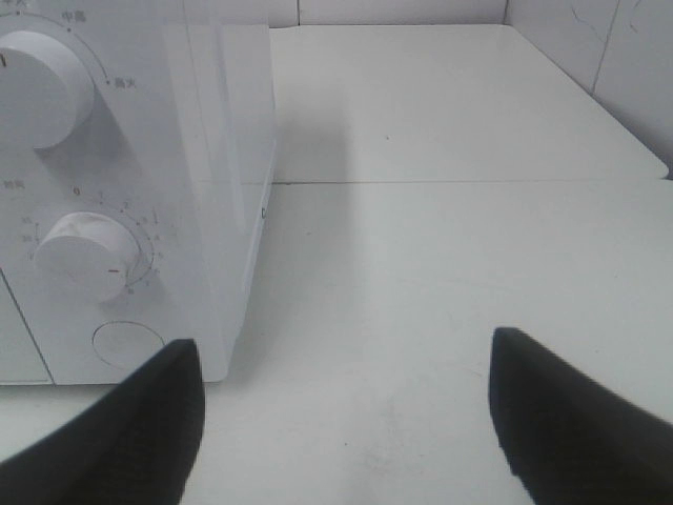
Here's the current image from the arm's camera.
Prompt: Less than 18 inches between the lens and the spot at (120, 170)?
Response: Yes.

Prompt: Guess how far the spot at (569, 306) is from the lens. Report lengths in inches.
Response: 14.5 inches.

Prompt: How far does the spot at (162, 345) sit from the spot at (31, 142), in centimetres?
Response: 12.6 centimetres.

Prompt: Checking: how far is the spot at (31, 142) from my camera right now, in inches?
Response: 7.4 inches.

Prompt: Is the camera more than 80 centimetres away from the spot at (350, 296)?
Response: No.

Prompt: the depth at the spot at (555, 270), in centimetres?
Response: 40.1 centimetres.

